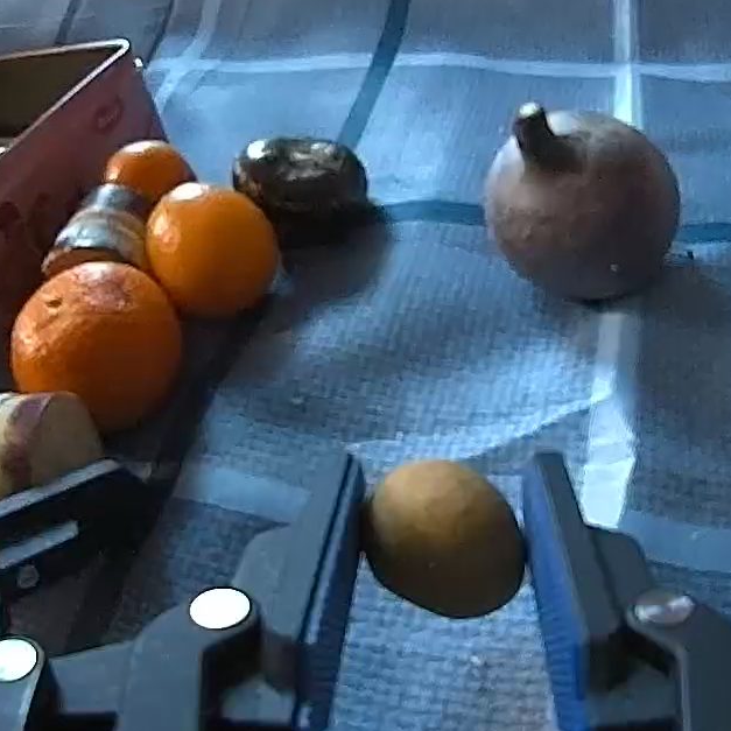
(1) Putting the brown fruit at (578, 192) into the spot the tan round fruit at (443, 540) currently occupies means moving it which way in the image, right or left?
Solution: left
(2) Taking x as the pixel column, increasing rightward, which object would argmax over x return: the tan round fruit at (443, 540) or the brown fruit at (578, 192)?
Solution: the brown fruit
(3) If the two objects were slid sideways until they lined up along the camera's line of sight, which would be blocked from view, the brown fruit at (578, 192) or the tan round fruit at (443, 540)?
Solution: the brown fruit
